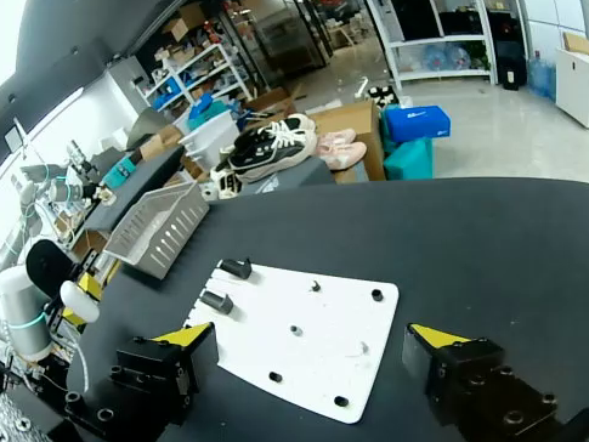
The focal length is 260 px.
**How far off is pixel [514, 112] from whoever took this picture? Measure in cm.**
143.9 cm

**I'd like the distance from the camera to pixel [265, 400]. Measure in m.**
0.237 m

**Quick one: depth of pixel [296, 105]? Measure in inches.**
130.2 in

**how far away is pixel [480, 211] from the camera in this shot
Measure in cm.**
27.8 cm

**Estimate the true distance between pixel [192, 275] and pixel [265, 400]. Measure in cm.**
29.1 cm

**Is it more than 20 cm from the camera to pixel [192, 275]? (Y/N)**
Y

